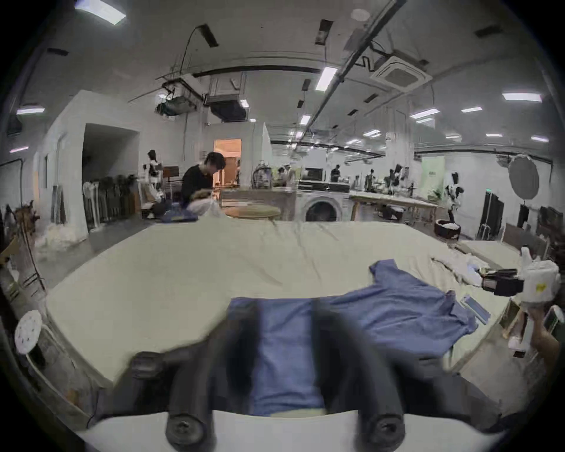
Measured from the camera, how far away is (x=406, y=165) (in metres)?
5.373

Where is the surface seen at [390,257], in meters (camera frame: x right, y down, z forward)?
(0.492, 0.144, 0.659)

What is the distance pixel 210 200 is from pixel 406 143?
7.522m

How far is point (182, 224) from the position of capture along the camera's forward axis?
36.15 inches

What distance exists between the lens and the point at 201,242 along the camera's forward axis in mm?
719

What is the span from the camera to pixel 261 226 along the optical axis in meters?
1.028

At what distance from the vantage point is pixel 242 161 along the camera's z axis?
6090mm

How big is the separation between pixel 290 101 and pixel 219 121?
388.4 centimetres

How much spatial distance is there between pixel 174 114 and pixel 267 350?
708.7 cm

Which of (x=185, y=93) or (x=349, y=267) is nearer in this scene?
(x=349, y=267)

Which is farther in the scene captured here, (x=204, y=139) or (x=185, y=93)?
(x=204, y=139)

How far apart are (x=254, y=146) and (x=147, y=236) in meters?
6.136

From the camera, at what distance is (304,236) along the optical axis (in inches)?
34.86

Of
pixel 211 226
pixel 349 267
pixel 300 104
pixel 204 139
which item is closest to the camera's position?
pixel 349 267

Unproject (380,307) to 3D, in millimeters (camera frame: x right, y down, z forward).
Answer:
(269, 224, 380)

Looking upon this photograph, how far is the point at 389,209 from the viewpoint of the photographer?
392.3cm

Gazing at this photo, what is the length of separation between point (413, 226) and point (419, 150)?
4486 mm

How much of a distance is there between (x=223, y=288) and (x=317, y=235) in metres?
0.601

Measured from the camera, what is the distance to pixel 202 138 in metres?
5.417

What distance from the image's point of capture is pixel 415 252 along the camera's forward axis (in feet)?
2.309

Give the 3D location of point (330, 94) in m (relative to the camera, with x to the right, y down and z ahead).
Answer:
(1.454, -4.060, 3.997)

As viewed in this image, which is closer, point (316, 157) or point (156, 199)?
point (156, 199)

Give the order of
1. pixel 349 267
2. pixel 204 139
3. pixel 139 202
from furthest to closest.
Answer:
pixel 204 139
pixel 139 202
pixel 349 267
